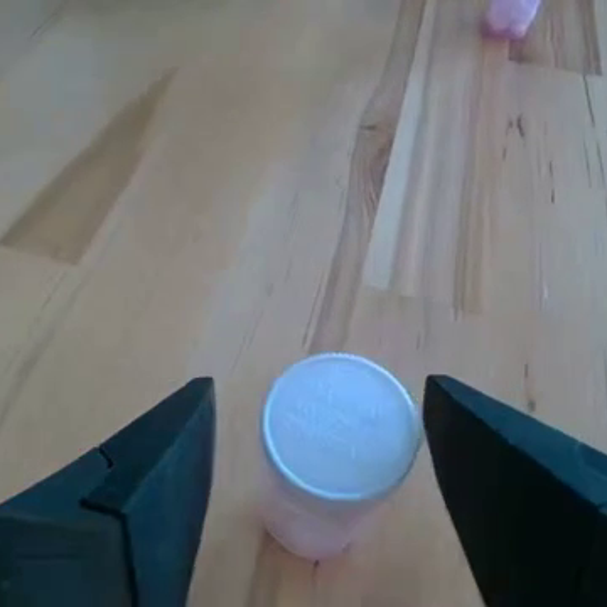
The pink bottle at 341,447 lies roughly 19 millimetres from the fingertips.
